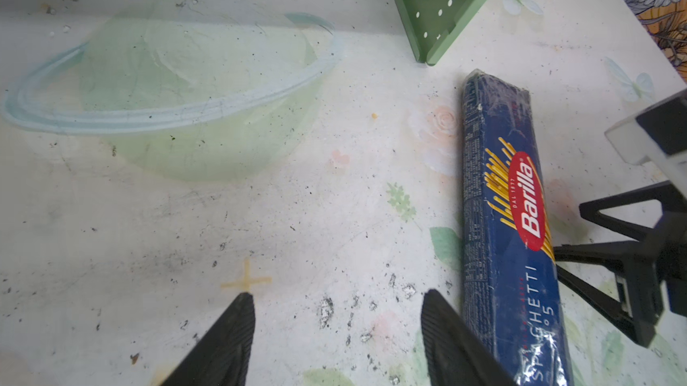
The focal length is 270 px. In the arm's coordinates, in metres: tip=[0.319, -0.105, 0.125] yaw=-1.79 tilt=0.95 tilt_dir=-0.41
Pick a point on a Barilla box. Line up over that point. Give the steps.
Barilla box: pixel (512, 310)
Where the gripper would land: (296, 304)
Error right in the picture ≈ 0.154 m
Error up in the picture ≈ -0.006 m
Picture right, in the arm's axes = (cos(yaw), sin(yaw)) = (cos(-1.79), sin(-1.79)) = (-0.217, -0.976)
Picture up, in the arm's axes = (-sin(yaw), cos(yaw)) = (0.976, -0.217)
Move = error right · picture right + error up · picture up = 0.154 · (-0.217, -0.976) + (-0.006) · (0.976, -0.217) = (-0.039, -0.149) m
Target = tip + move = (0.319, -0.105) + (-0.039, -0.149) = (0.280, -0.254) m
Distance to move = √((-0.039)² + (-0.149)²) = 0.154 m
Lined up before moving (within 0.02 m)? 0.154 ≥ 0.02, so no
